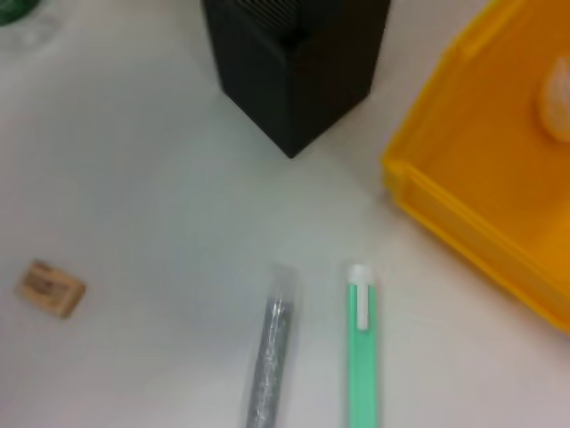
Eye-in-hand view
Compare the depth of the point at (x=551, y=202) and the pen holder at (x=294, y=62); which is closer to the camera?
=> pen holder at (x=294, y=62)
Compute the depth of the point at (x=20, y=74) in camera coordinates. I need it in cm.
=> 37.3
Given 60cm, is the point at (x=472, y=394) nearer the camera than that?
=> yes
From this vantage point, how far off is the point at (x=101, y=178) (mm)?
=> 343
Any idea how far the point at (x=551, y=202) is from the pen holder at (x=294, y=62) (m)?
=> 0.179
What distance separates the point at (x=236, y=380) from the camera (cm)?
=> 29.8
